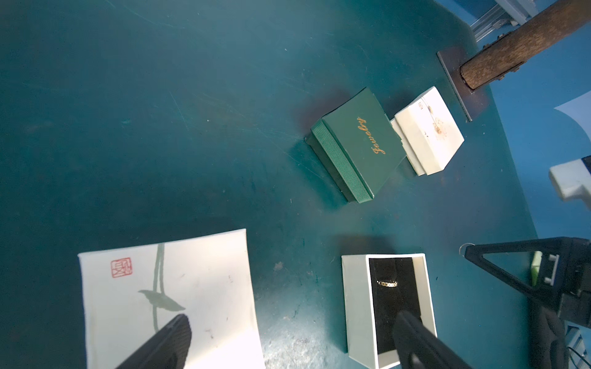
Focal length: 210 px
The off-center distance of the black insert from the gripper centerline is 9.6 centimetres right.
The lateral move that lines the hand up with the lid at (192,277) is 6.0 centimetres left.
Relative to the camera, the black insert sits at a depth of 19.7 centimetres.
